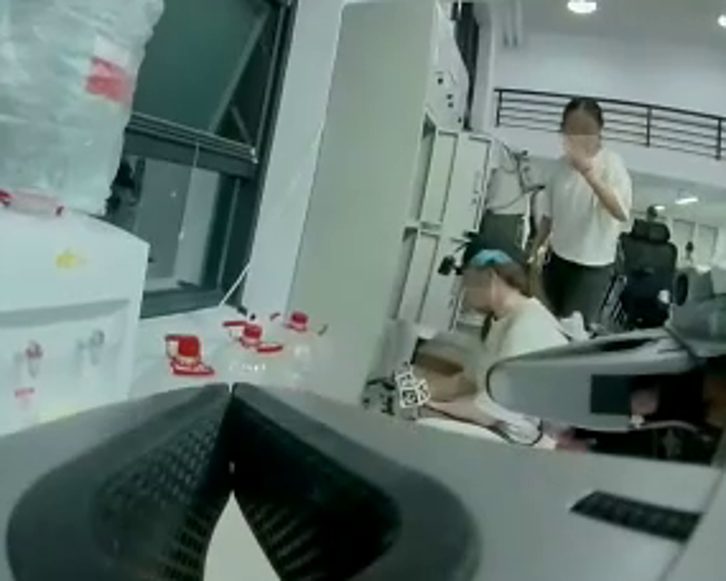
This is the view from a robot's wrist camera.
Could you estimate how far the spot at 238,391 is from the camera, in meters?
0.11 m.
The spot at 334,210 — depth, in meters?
1.61 m.
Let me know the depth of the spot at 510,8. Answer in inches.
248 in.
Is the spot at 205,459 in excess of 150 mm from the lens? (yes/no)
No.
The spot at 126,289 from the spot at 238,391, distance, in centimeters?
59 cm.
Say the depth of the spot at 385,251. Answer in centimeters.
155 cm.
